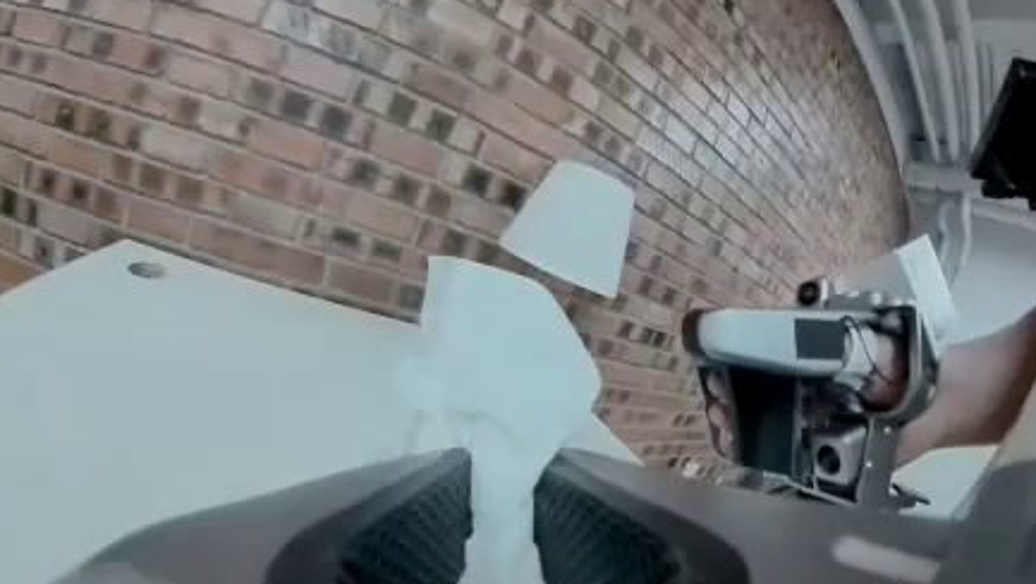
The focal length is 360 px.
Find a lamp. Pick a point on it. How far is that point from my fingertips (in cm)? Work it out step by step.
Where the fingertips would meet: at (510, 435), depth ≈ 11.0 cm
Lamp: at (568, 228), depth ≈ 49.1 cm
Ahead = object depth − fingertip depth = 49.1 − 11.0 = 38.1 cm
Right of the fingertips ≈ 10.7 cm
Down from the fingertips ≈ -10.9 cm
Distance = √(ahead² + right² + down²) = √(38.1² + 10.7² + (-10.9)²) = 41.0 cm
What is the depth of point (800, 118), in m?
0.847
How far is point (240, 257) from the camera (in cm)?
53.5
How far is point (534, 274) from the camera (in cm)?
70.3
